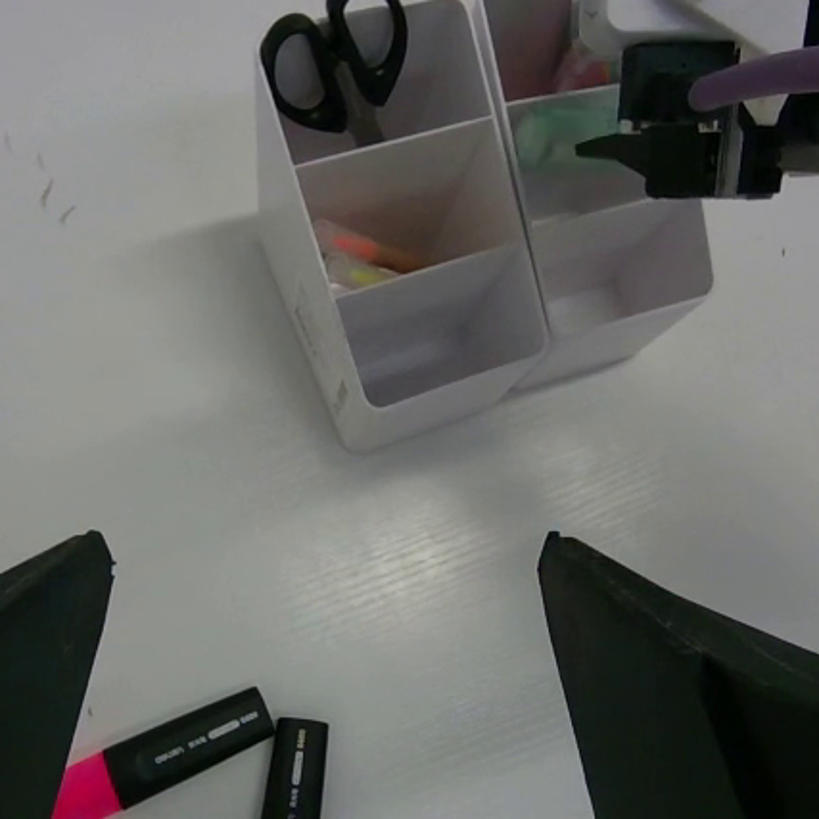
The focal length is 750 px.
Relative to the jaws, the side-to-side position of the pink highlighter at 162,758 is 7.8 cm to the left.
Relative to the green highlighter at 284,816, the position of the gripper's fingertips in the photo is higher.
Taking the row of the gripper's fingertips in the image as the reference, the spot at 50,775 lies below it.
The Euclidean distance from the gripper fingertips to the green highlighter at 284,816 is 22.8 cm.
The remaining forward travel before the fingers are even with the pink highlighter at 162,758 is 3.0 cm.
